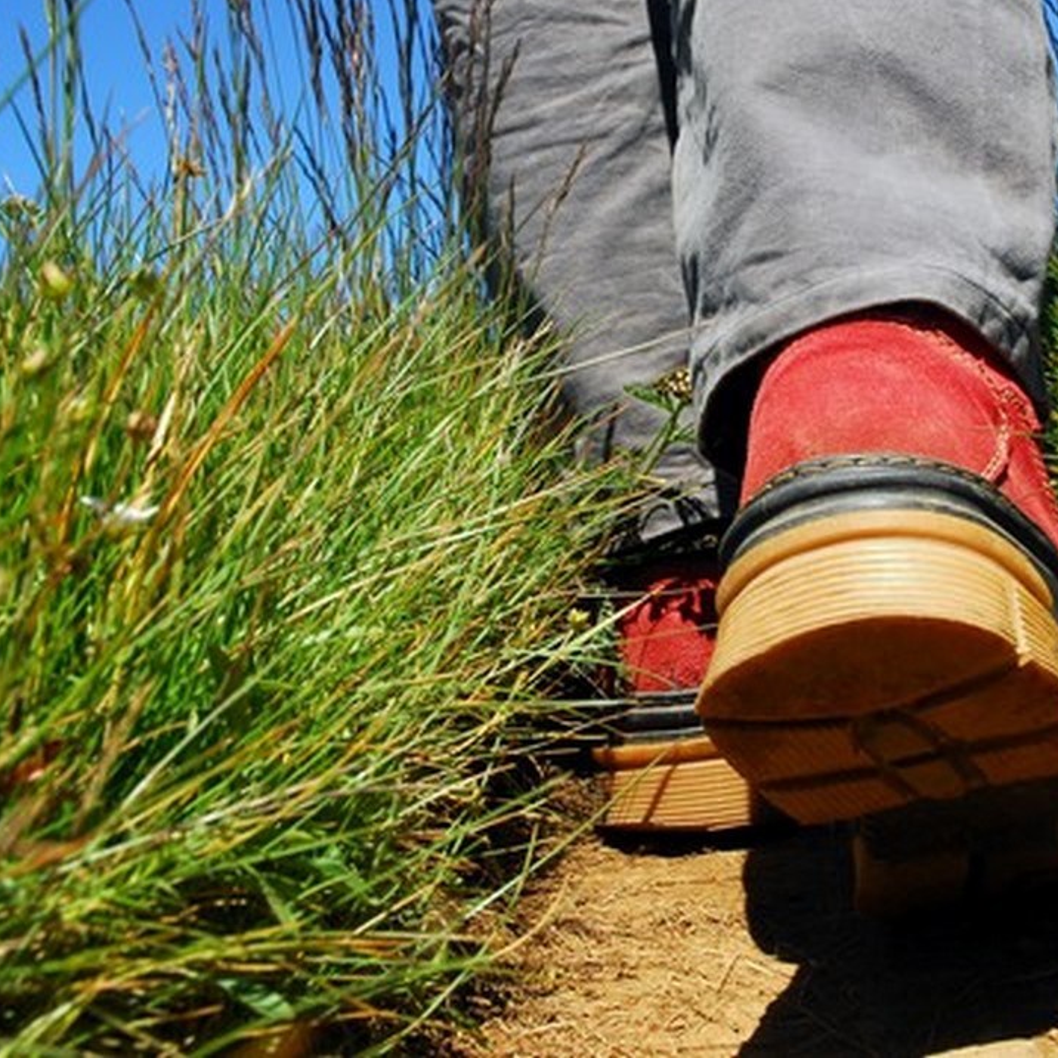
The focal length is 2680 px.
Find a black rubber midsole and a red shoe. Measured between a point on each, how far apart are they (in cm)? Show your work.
Black rubber midsole: pixel (990, 512), depth ~ 62.6 cm
Red shoe: pixel (927, 630), depth ~ 58.4 cm
Offset across the image ~ 2.9 cm
Depth offset = 62.6 - 58.4 = 4.2 cm
Distance = sqrt(offset across the image**2 + depth offset**2) = sqrt(2.9**2 + 4.2**2) = 5.1 cm
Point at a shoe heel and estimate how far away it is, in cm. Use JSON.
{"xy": [893, 668], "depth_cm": 59.0}
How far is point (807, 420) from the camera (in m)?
0.638
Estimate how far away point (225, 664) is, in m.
0.559
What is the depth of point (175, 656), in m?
0.555
